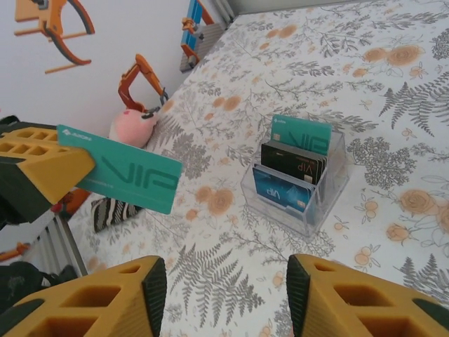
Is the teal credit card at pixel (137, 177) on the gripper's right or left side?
left
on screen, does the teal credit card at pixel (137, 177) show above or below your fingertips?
The teal credit card at pixel (137, 177) appears above the fingertips in the image.
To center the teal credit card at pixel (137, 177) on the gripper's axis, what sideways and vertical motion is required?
It's 62 millimetres left and 20 millimetres down.
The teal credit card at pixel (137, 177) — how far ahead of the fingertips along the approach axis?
It's 104 millimetres.
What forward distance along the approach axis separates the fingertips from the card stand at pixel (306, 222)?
176 millimetres in the pointing direction.
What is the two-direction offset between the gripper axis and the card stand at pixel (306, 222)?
It's 88 millimetres right and 116 millimetres down.
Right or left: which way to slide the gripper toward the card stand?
Right, as far as I can tell.
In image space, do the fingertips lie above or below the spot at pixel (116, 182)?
In the picture, the fingertips are below the spot at pixel (116, 182).
